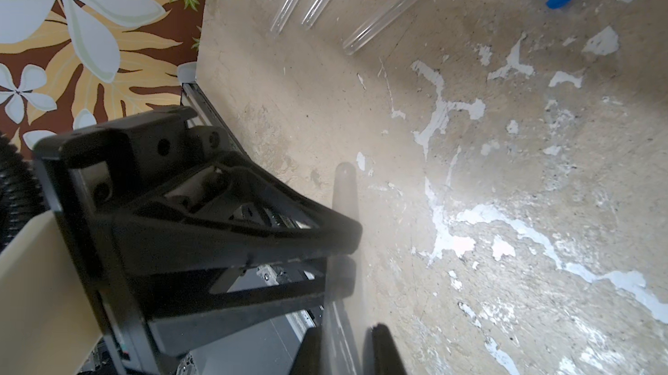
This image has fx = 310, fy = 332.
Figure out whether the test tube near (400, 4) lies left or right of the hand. right
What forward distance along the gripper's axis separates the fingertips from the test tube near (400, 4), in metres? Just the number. 0.23
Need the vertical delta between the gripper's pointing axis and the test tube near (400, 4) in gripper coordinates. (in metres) 0.09 up
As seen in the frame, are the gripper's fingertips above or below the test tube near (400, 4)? below
